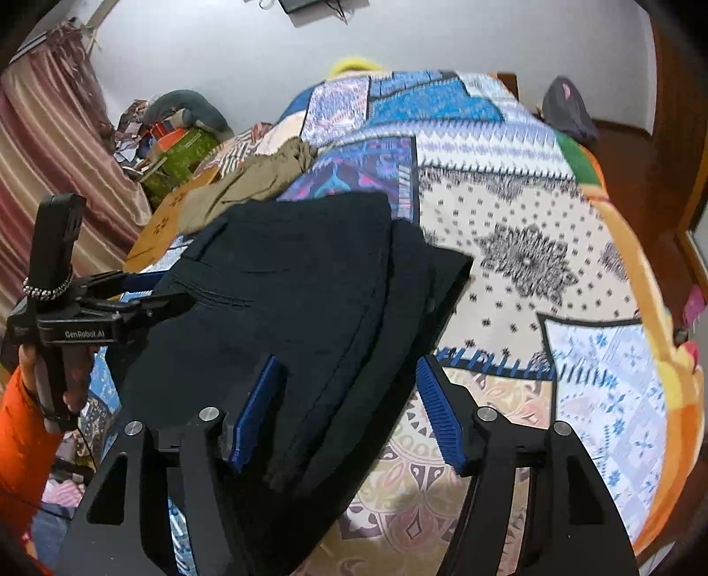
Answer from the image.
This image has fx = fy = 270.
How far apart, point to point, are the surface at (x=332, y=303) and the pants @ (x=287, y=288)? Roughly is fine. That's roughly 3 centimeters.
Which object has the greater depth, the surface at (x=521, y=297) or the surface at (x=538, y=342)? My answer is the surface at (x=521, y=297).
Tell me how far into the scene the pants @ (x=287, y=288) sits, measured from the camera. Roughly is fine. Depth: 16 centimeters.
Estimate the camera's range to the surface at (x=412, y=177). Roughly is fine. I'd estimate 30 centimeters.
